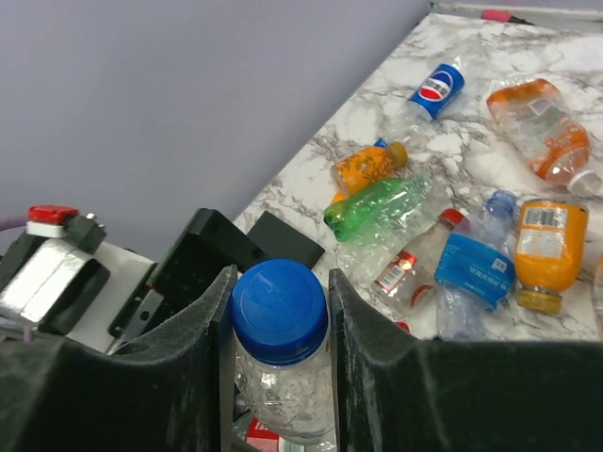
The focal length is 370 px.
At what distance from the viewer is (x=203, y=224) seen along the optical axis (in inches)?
9.02

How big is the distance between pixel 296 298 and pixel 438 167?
509 millimetres

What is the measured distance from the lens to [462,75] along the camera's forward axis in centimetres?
57.5

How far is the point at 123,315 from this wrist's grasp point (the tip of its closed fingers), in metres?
0.126

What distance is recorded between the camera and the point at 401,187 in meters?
0.501

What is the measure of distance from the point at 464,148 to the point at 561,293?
0.261m

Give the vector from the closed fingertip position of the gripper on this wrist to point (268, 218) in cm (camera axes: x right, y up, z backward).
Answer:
(-6.1, 3.8, -53.1)

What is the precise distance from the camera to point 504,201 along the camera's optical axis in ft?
1.488

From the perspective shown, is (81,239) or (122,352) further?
(81,239)

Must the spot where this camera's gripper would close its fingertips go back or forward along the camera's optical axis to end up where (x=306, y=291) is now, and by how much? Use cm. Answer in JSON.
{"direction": "back", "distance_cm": 3.0}

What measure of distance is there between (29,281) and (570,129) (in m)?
0.522

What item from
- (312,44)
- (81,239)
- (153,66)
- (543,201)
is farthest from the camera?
(312,44)

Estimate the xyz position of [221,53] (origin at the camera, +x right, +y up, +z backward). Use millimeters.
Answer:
(-144, 306, -638)

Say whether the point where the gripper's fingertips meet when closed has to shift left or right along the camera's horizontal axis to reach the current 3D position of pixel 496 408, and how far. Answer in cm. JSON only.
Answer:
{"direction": "right", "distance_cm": 2.2}

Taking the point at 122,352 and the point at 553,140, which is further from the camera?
the point at 553,140

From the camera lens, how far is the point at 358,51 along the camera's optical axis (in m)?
0.774

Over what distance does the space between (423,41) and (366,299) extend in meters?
0.534

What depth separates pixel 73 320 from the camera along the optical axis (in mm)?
203

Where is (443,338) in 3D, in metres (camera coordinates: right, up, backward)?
(0.154, -0.122, -0.407)

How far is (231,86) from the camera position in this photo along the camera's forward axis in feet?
2.213

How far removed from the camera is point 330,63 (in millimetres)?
755

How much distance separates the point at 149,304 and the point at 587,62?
0.639 meters

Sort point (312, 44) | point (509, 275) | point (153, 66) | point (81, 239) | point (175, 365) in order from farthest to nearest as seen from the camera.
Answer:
point (312, 44) → point (153, 66) → point (509, 275) → point (81, 239) → point (175, 365)

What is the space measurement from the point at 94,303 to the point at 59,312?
0.021 meters

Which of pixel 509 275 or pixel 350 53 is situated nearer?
pixel 509 275

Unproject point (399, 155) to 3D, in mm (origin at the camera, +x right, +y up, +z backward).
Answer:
(147, 114, -575)

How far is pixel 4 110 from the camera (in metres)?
0.523
